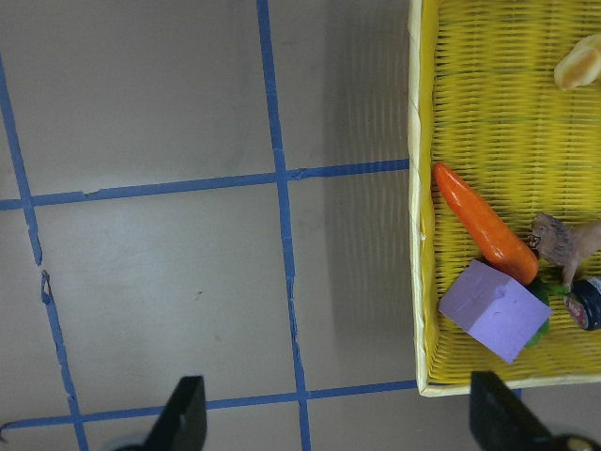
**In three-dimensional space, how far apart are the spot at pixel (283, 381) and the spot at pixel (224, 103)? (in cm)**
29.1

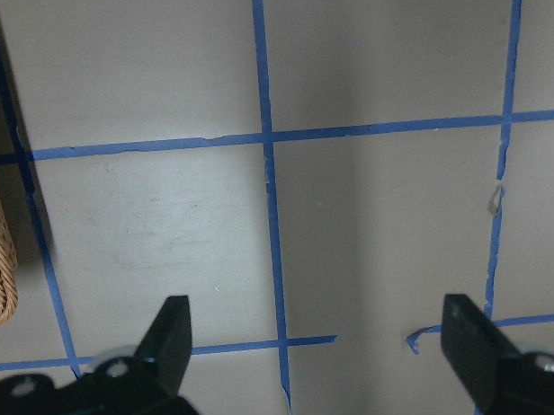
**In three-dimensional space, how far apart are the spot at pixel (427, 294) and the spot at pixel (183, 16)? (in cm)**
37.9

